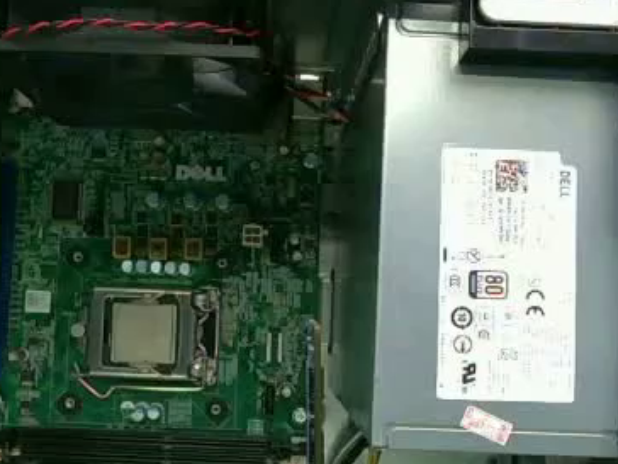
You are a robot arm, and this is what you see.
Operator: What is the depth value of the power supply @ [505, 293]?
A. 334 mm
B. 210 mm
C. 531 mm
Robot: B
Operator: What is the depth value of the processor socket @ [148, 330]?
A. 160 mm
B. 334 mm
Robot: B
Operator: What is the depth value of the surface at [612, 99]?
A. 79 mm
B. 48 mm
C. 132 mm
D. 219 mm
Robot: D
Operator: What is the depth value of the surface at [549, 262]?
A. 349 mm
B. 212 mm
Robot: B
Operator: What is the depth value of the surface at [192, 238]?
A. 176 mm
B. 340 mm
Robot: B
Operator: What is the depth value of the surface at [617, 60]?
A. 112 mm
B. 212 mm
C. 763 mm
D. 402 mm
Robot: B
